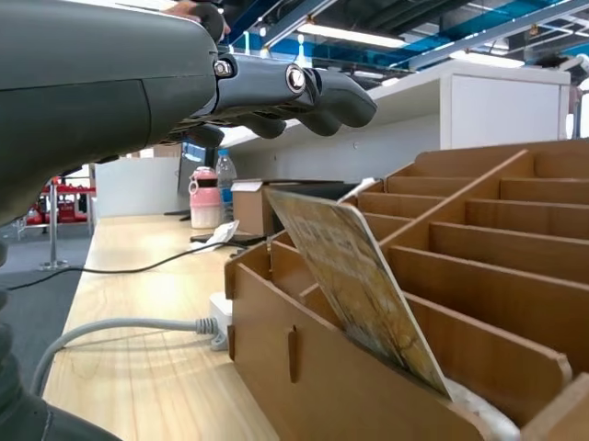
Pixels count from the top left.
Compute the depth of the surface at x=485, y=253 in camera coordinates. Maybe 6.6 in.
closer to camera: the surface at x=482, y=252 or the surface at x=261, y=265? The surface at x=482, y=252 is in front.
Camera distance of the surface at x=433, y=188? It's about 10.3 in away.
So how far is the surface at x=433, y=188 from the surface at x=482, y=252? It's about 3.9 in.
Calculate the distance from the surface at x=485, y=253 to the surface at x=261, y=265. Roughly 5.6 in.
